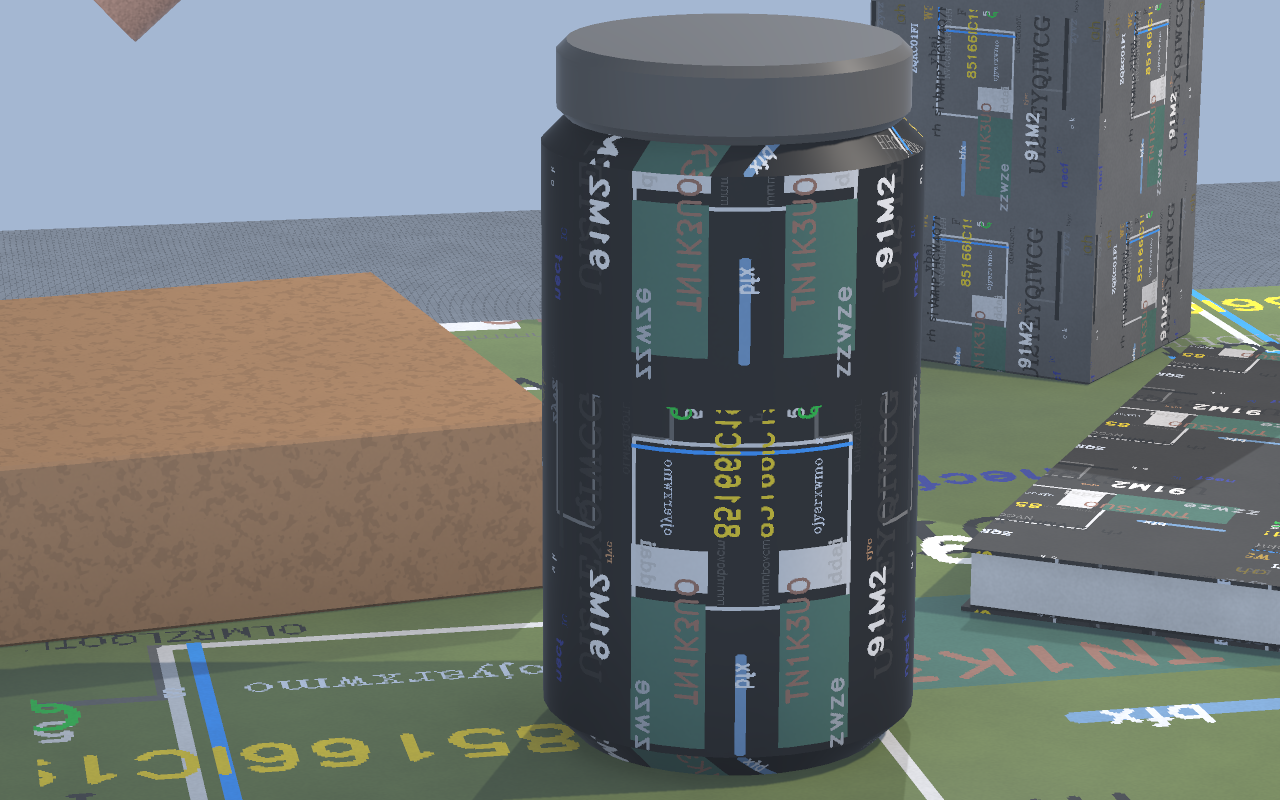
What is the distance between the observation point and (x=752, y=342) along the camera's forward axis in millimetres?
657

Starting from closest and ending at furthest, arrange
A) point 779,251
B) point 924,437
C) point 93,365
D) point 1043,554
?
point 779,251
point 1043,554
point 93,365
point 924,437

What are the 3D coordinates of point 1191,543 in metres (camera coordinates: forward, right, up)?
(0.785, 0.124, -0.032)

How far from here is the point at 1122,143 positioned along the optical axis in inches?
38.47

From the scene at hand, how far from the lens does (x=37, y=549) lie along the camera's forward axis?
0.756 meters

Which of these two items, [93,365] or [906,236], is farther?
[93,365]

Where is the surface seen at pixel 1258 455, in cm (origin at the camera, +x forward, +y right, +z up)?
(85.6, 15.2, -1.4)

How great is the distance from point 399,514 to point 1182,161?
0.330 meters

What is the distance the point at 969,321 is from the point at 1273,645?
252 mm

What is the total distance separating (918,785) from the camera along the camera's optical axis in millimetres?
681

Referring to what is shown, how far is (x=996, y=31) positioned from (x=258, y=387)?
265 millimetres

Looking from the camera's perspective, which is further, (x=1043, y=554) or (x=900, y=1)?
(x=900, y=1)

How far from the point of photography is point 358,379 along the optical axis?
822 mm

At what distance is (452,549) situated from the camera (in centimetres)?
79.0

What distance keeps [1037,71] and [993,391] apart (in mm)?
90

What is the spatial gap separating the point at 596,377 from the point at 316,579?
0.443 feet

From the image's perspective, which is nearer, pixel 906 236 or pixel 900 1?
pixel 906 236

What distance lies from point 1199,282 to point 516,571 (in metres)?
4.338

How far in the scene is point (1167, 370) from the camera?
3.076ft

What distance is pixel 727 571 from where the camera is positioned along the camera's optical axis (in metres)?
0.668

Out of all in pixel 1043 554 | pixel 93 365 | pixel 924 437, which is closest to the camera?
pixel 1043 554

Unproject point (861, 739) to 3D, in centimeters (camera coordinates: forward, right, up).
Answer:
(68.8, 4.4, -6.7)

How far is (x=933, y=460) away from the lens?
906 millimetres
